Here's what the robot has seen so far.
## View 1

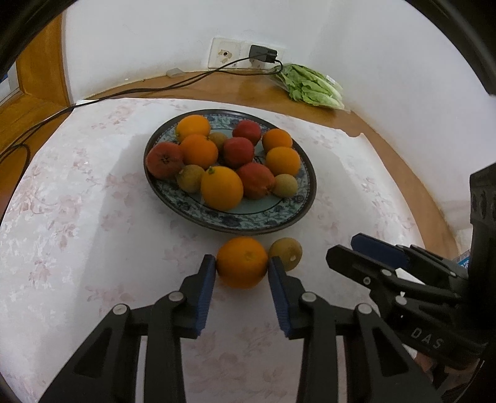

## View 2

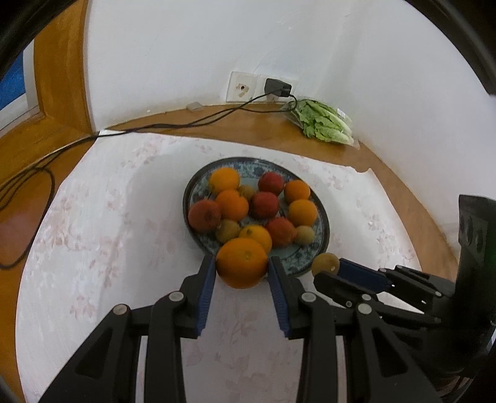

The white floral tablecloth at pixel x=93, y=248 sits 15.0 centimetres from the camera.
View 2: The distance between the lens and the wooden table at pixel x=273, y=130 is 39.9 centimetres.
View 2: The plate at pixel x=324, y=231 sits 21.5 centimetres from the camera.
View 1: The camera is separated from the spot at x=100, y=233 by 12.2 centimetres.
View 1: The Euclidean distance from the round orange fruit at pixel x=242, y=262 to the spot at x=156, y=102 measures 27.8 centimetres.
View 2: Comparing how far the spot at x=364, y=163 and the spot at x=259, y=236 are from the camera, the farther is the spot at x=364, y=163.
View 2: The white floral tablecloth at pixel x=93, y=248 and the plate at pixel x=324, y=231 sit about 26.1 centimetres from each other.
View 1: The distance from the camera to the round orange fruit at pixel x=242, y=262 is 11.1 centimetres.
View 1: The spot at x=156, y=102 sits 24.6 centimetres from the camera.
